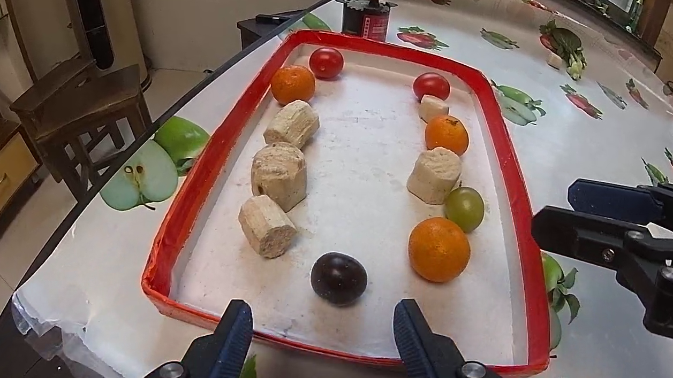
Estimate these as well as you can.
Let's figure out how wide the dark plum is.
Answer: 2.8 cm
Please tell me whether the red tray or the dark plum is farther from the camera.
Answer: The red tray
